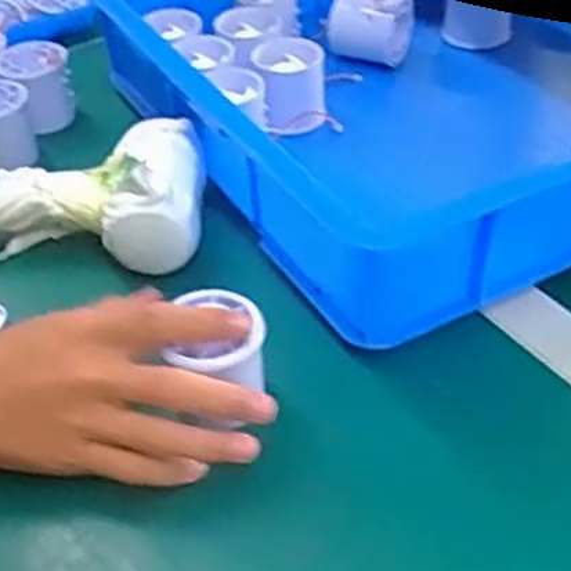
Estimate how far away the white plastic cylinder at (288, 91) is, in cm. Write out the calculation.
Opposite edges: (288, 36), (288, 135)
True size ≈ 7.2 cm
Size in pixels = 135 - 36 = 99 px
Focal length ≈ 920 px
Depth = focal length × true size / size in pixels = 920 × 7.2 / 99 = 66.9 cm
